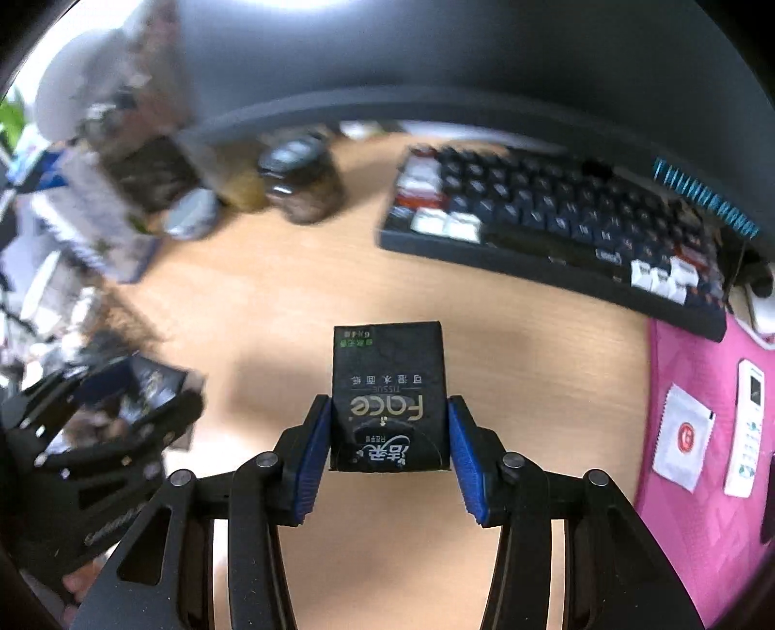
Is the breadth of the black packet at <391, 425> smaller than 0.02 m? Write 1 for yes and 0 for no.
0
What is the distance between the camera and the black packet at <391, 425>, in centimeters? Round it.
Around 11 cm.
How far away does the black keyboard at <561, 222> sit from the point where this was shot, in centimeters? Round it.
Around 17 cm.
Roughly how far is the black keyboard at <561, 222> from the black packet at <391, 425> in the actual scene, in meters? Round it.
Around 0.18 m.
